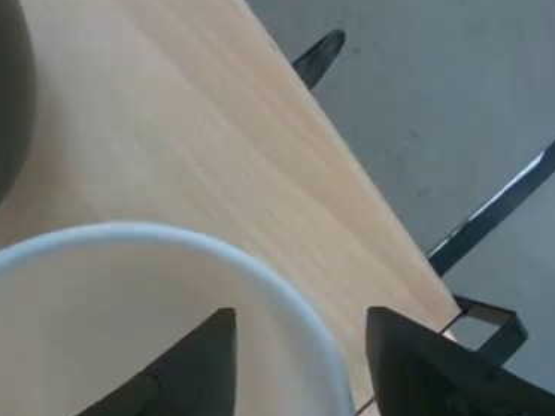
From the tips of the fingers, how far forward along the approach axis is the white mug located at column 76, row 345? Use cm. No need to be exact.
Around 4 centimeters
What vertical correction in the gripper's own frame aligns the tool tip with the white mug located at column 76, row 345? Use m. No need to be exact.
Down by 0.03 meters
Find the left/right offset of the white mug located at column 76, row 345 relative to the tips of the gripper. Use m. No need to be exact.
Left by 0.07 meters
